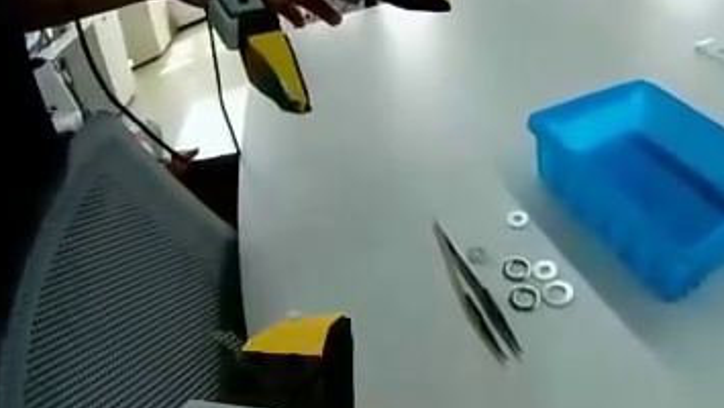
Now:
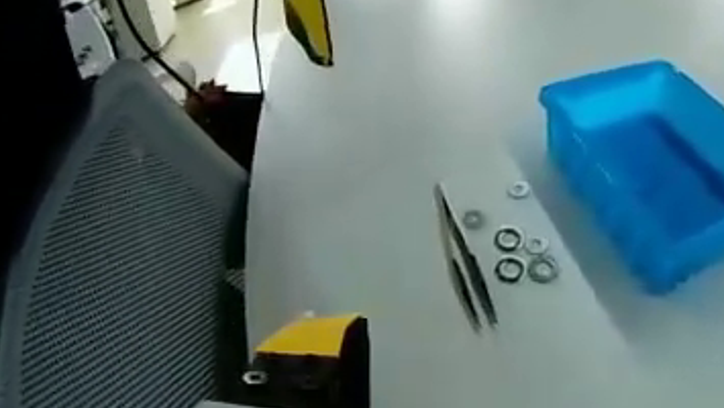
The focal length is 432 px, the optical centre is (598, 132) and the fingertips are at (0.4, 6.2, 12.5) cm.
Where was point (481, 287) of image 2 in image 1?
[499, 319]
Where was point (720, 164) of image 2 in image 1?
[710, 172]
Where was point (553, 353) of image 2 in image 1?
[580, 373]
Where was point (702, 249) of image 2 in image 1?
[709, 254]
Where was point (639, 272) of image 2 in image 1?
[652, 284]
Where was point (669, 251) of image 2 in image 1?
[680, 260]
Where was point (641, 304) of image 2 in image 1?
[657, 314]
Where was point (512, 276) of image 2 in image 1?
[527, 304]
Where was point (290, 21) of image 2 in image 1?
[253, 72]
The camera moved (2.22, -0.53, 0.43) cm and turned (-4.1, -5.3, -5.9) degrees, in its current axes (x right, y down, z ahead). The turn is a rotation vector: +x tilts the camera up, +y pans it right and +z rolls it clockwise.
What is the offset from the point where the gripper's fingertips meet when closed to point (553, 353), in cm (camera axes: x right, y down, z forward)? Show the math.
Same point in image 1: (580, 373)
Lens distortion: large, but it mostly cancels out here
Corrected for the turn = (580, 373) rotated by (4.1, 5.3, 5.9) degrees = (598, 333)
Shift in x = 598 − 553 = 45 px
Pixels from centre = 598 − 598 = 0 px
Depth = (focal length × move right − pixels from centre × move ahead) / shift = (432 × 2.22 − 0 × 0.43) / 45 = (959.04 − 0) / 45 = 959.04 / 45 = 21.3 cm
Right of the camera ≈ -2.4 cm
Down from the camera ≈ 12.1 cm
Offset = (right, down, depth) − fingertips = (-2.4, 12.1, 21.3) − (0.4, 6.2, 12.5) = (-2.8, 5.9, 8.8) cm
Is that point where the fingertips would close? no
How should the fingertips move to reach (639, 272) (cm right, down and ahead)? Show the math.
Same point in image 1: (652, 284)
Lens distortion: small
Corrected for the turn = (652, 284) rotated by (4.1, 5.3, 5.9) degrees = (677, 259)
Shift in x = 677 − 639 = 38 px
Pixels from centre = 677 − 598 = 79 px
Depth = (focal length × move right − pixels from centre × move ahead) / shift = (432 × 2.22 − 79 × 0.43) / 38 = (959.04 − 33.97) / 38 = 925.07 / 38 = 24.3 cm
Right of the camera ≈ 2.4 cm
Down from the camera ≈ 8.2 cm
Offset = (right, down, depth) − fingertips = (2.4, 8.2, 24.3) − (0.4, 6.2, 12.5) = (2.0, 2.0, 11.8) cm
Is that point where the fingertips would close? no
